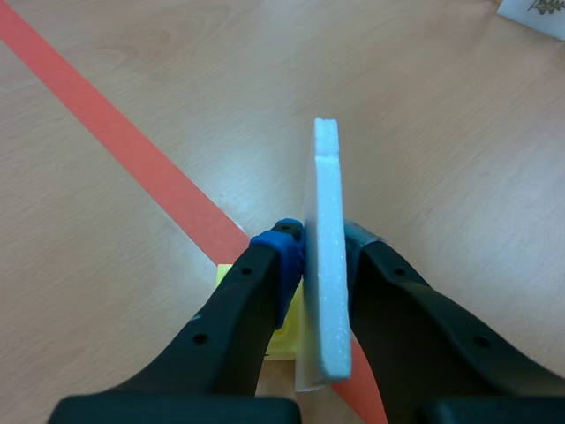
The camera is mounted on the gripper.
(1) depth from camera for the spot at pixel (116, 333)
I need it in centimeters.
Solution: 13.3 cm.
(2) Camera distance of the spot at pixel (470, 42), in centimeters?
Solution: 24.4 cm.
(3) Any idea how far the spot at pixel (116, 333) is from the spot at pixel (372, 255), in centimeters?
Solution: 10.2 cm.
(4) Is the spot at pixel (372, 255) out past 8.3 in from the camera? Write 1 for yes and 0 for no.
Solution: 0
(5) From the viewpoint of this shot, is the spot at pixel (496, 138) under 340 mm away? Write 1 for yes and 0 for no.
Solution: 1
